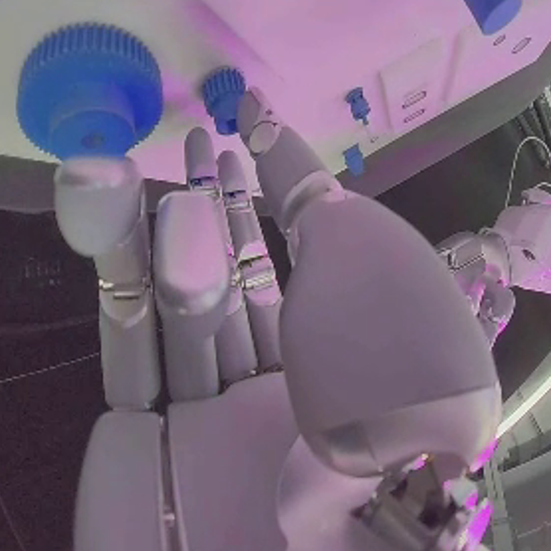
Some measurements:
Question: So how far away from us is the surface at <181, 16> in this picture?
Answer: 7.4 cm

Question: In terms of distance from the camera, does the surface at <516, 331> exceed the blue gear located at <92, 92>?
Answer: yes

Question: What distance is the surface at <320, 98> from the camera at?
Answer: 15.6 cm

Question: Is the surface at <246, 74> at a shallower depth than the surface at <538, 345>?
Answer: yes

